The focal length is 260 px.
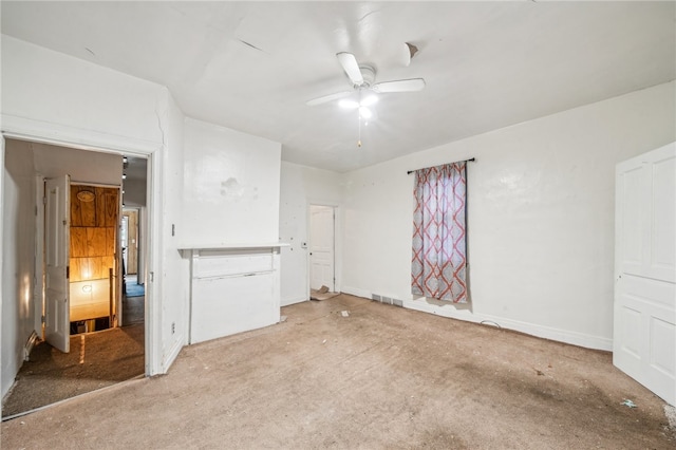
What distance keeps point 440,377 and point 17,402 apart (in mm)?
3473

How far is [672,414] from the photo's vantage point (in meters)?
1.92

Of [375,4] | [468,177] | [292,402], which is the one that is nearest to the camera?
[375,4]

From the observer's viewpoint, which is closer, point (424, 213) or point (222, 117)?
point (222, 117)

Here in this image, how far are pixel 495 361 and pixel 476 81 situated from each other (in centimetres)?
280

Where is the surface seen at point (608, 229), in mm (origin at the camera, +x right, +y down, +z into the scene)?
(2963, 52, 2885)

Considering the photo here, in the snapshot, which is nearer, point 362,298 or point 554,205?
point 554,205

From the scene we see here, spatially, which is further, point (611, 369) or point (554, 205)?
point (554, 205)

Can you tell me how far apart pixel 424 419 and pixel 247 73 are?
123 inches

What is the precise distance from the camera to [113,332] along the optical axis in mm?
3619

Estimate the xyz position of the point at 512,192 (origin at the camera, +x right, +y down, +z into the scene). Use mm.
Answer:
(2377, -438, 3586)

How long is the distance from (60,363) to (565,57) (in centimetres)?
544

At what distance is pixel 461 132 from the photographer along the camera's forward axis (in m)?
3.74

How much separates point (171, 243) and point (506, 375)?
3536 millimetres

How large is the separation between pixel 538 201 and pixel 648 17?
2.01 m

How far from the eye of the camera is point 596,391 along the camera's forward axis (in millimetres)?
2227

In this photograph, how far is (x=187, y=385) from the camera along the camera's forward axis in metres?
2.33

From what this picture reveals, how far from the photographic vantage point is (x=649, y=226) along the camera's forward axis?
91.3 inches

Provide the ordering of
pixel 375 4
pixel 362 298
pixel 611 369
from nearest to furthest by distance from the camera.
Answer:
pixel 375 4, pixel 611 369, pixel 362 298

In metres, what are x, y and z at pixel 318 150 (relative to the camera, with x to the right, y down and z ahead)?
(-0.33, -1.25, 4.43)

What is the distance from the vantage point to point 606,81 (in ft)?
8.25

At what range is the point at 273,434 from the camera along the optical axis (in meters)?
1.76

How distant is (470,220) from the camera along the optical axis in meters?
3.96
